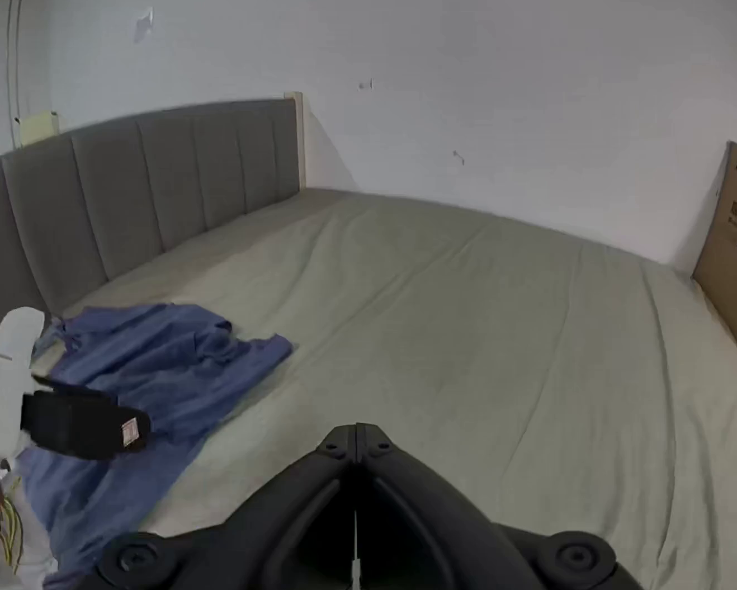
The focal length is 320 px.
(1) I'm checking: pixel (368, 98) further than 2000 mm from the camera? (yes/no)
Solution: No.
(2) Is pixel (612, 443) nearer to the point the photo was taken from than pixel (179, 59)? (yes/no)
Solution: Yes.
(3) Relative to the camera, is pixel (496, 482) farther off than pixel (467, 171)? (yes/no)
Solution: No.
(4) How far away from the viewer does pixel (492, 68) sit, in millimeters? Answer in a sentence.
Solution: In this image, the depth of pixel (492, 68) is roughly 741 mm.
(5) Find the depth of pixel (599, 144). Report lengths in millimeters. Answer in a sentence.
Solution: Pixel (599, 144) sits 716 mm from the camera.
